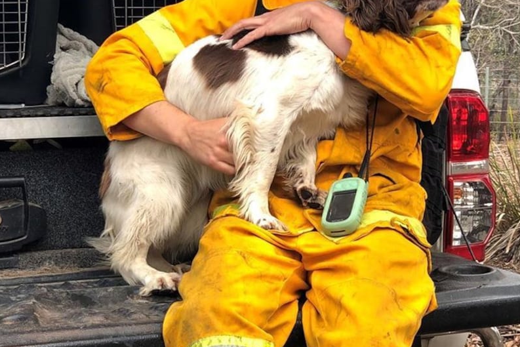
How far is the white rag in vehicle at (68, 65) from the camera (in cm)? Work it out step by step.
Edge pixels: (77, 32), (66, 107)
Actual size ≈ 24.4 cm
Apparent size = √((77 − 66)² + (107 − 32)²) = 76 px
Focal length ≈ 1040 px
Distance from the camera = focal length × actual size / apparent size = 1040 × 24.4 / 76 = 333.9 cm
